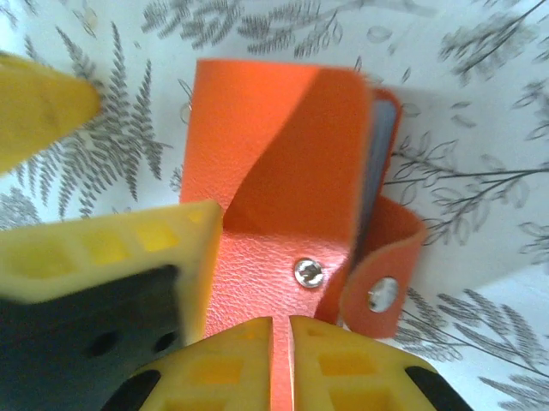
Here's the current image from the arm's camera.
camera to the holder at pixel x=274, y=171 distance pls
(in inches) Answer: 3.7
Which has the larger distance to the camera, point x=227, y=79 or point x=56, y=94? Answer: point x=56, y=94
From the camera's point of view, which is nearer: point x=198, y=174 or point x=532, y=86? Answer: point x=532, y=86
